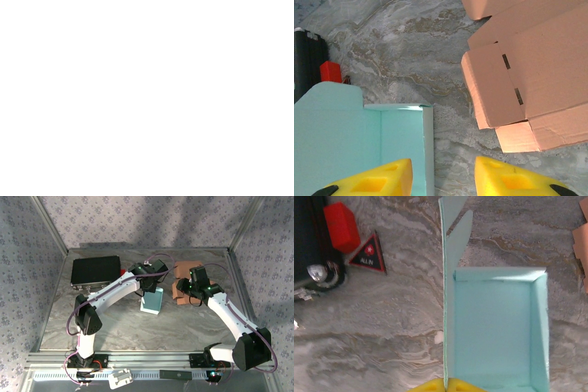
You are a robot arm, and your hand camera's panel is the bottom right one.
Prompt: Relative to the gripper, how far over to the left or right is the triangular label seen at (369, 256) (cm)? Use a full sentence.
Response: To be in line with the triangular label seen at (369, 256), the fingertips should slide 11.2 cm to the left.

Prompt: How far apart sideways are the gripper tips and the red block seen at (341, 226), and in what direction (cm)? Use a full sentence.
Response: I need to move sideways to line up with the red block seen at (341, 226), and the move is 14.5 cm to the left.

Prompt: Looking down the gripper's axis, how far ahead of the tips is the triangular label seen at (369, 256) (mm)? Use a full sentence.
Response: The approach depth from the fingertips to the triangular label seen at (369, 256) is about 227 mm.

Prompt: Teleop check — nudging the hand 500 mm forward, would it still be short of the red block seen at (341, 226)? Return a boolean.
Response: False

